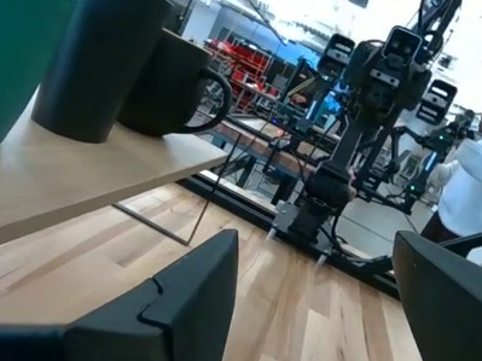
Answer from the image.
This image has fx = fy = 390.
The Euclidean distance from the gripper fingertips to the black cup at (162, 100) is 0.35 m.
